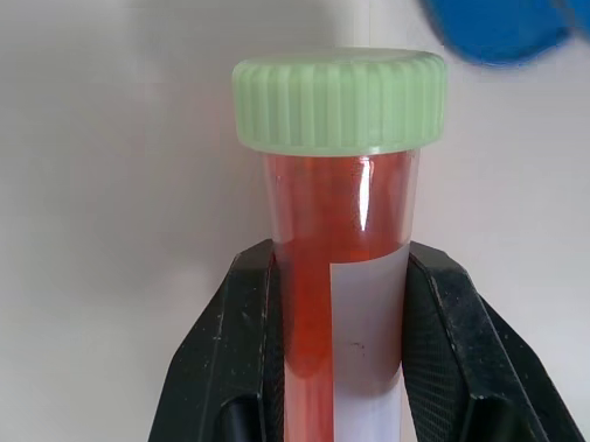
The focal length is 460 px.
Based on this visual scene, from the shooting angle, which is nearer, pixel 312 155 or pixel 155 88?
pixel 312 155

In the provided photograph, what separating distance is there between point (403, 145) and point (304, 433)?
0.062m

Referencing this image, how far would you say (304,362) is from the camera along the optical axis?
0.282ft

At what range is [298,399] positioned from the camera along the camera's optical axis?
0.091 meters

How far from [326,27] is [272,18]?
12 millimetres

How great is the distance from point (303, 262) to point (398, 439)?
4.9cm

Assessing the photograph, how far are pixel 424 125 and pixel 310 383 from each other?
5.1 centimetres

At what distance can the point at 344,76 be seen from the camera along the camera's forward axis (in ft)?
0.211

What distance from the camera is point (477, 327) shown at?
0.067m

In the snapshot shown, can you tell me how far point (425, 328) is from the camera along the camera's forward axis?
0.074 metres

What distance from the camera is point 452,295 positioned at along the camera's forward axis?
7.2cm

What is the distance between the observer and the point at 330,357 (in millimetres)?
83

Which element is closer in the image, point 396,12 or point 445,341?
point 445,341

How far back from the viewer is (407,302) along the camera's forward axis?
8.4 cm

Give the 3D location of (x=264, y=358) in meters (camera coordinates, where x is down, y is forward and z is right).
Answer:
(0.019, 0.064, -0.004)

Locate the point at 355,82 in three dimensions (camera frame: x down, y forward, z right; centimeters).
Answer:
(-1.9, 6.4, 0.9)

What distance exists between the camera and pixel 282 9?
96mm

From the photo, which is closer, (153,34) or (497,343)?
(497,343)

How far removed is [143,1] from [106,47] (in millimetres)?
12

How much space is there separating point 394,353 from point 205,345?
1.50 inches

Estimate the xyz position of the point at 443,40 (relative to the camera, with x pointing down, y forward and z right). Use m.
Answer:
(-0.040, 0.100, 0.032)
